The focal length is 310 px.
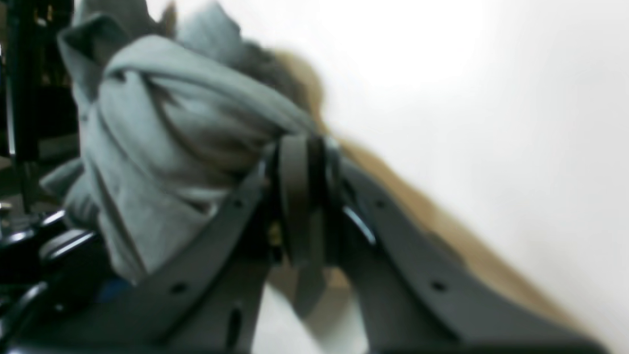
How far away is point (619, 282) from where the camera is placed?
7.2 cm

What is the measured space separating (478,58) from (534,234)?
53mm

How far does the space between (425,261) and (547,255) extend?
4.4 cm

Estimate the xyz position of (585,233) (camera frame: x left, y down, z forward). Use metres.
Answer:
(-0.067, 0.014, 0.077)

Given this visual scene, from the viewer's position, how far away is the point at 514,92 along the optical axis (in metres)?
0.086

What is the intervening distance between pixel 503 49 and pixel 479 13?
0.014m

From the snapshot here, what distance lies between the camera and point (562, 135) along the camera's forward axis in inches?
3.13

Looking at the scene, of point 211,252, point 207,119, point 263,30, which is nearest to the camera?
point 211,252

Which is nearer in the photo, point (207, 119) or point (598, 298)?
point (598, 298)

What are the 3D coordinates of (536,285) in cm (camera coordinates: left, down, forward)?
(-6.1, 3.0, 8.5)

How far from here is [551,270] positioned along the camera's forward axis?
3.24 inches

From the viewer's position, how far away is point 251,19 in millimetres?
170

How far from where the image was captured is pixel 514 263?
0.289 ft

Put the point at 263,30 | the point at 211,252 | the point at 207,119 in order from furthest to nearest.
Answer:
the point at 263,30 → the point at 207,119 → the point at 211,252

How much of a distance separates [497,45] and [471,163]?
0.034 m

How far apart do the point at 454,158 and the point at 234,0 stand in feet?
0.511

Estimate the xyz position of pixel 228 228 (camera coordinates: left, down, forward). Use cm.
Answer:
(2.1, 1.2, 7.5)

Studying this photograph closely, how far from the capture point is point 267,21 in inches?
6.33

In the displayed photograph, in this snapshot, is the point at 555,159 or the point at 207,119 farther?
the point at 207,119

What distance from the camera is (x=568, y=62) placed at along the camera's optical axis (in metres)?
0.078

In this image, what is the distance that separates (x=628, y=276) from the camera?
0.071 metres

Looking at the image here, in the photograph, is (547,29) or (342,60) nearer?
(547,29)

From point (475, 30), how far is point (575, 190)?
52mm
